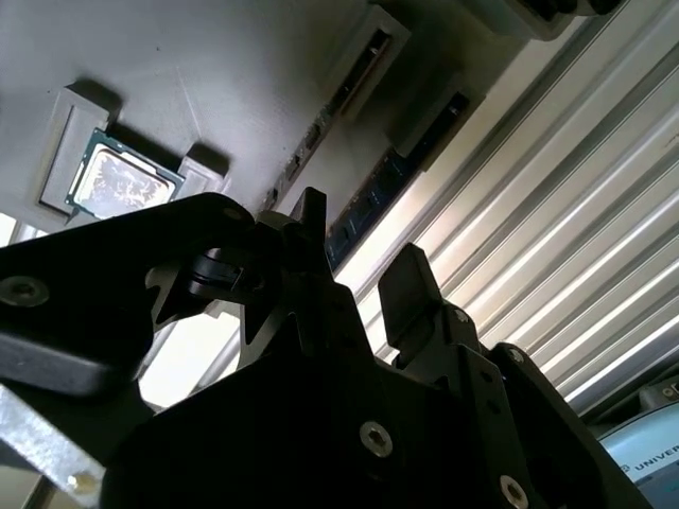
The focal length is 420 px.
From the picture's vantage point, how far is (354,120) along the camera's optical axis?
17.4cm

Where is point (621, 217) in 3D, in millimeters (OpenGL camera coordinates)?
(146, 18, -214)

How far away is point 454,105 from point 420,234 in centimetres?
7.4

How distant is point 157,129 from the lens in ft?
0.552

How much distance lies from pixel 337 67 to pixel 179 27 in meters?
0.059

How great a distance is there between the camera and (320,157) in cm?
18.0

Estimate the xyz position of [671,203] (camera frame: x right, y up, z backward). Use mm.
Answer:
(169, 26, -211)

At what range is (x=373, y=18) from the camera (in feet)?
0.445

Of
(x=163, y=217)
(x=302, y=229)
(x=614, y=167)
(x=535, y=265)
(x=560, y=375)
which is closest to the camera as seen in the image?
(x=163, y=217)

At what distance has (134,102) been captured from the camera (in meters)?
0.162

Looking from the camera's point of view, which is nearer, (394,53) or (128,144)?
(394,53)

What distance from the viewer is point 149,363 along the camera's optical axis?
0.244m

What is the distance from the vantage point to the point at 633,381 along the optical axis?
282 millimetres

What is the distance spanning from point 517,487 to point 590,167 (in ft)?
0.589

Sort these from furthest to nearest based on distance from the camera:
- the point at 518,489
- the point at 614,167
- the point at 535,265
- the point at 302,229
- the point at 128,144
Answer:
the point at 535,265 > the point at 614,167 > the point at 128,144 > the point at 302,229 > the point at 518,489

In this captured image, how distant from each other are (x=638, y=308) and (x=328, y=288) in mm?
236

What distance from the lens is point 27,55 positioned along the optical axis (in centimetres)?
15.1

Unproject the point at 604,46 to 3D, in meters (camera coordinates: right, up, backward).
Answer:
(0.109, 0.085, -0.170)

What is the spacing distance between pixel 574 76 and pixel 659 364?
0.212 meters

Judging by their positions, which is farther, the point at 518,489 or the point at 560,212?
the point at 560,212

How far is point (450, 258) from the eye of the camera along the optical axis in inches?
8.63

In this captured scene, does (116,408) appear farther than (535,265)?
No

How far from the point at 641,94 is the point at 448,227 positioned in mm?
100
